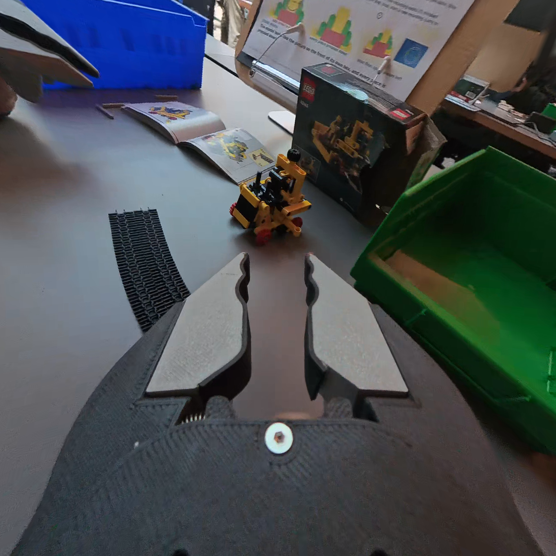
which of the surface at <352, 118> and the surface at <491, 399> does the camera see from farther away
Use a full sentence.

Of the surface at <352, 118> and the surface at <491, 399>, the camera is farther from the surface at <352, 118>.

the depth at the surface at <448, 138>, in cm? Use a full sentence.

From where the picture was taken, the surface at <448, 138> is about 143.4 cm away.

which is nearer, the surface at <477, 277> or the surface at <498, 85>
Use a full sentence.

Depth-wise, of the surface at <477, 277> and the surface at <498, 85>, the nearer is the surface at <477, 277>.

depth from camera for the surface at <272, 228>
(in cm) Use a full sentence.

The surface at <272, 228> has a depth from the camera of 25.1 cm.

